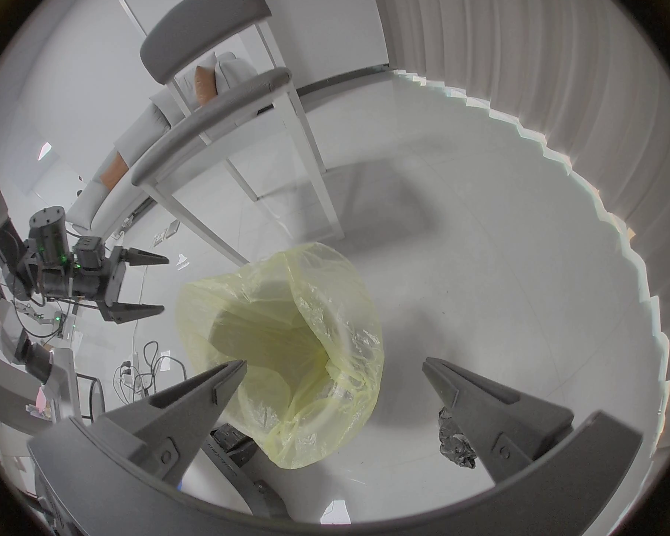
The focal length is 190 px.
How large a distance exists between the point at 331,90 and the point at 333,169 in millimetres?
1476

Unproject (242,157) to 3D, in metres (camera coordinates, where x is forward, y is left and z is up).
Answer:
(1.127, 0.639, 0.760)

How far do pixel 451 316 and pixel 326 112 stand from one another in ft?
4.761

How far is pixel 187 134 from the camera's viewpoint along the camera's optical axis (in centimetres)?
21.9

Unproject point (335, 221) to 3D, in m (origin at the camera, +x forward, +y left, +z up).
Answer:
(0.510, -0.001, 0.124)

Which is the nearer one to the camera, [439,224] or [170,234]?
[439,224]

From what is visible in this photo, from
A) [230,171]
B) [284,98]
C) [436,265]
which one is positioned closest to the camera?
[284,98]

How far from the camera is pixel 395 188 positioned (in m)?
0.614

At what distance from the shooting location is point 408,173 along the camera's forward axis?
2.076ft

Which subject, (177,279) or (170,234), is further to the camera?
(170,234)

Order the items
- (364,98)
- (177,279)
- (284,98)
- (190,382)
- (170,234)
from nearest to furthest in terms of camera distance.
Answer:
(190,382), (284,98), (177,279), (170,234), (364,98)

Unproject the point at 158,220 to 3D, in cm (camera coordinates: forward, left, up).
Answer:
(114.9, 139.8, 37.1)

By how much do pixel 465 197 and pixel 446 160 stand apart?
214mm

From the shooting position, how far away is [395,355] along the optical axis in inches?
15.62

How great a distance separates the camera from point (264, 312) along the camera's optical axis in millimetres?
276

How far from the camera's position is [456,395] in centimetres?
6.2

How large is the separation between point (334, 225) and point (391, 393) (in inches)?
17.23

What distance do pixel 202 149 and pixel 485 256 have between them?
2.231 feet

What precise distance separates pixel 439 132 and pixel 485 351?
36.11 inches

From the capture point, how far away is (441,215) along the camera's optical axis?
0.519 meters

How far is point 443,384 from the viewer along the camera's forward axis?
73 millimetres

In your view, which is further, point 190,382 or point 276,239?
point 276,239

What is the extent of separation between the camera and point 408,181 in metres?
0.614
